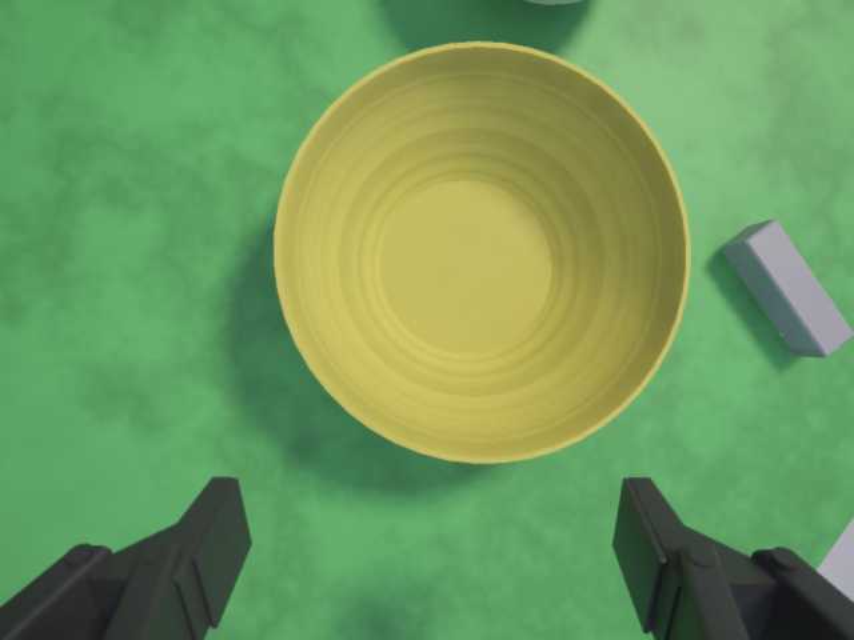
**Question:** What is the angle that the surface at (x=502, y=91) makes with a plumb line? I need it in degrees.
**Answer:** Roughly 33 degrees

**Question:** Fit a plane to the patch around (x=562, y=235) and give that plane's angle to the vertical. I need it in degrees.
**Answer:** Roughly 43 degrees

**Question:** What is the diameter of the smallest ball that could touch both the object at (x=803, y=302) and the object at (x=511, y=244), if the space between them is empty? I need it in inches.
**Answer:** Roughly 1.9 inches

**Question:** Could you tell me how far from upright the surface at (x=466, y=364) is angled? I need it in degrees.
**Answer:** Roughly 43 degrees

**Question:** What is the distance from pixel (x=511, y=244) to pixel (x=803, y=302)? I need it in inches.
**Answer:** Roughly 4.5 inches

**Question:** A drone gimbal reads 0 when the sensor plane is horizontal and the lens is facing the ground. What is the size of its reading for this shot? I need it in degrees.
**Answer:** Roughly 5 degrees

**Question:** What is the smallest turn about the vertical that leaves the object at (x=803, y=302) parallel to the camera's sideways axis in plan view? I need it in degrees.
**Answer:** Roughly 54 degrees

